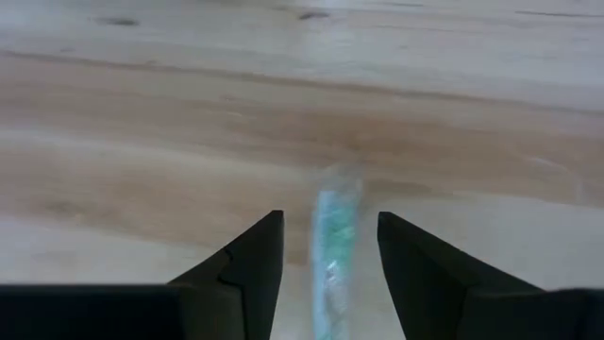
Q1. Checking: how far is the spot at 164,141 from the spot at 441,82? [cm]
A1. 11.6 centimeters

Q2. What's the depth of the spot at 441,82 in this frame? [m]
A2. 0.115 meters

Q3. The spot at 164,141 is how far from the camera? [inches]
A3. 5.3 inches

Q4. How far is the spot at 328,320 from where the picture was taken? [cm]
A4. 14.3 centimeters

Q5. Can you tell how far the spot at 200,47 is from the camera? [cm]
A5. 12.3 centimeters

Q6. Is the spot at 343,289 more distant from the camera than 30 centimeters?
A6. No

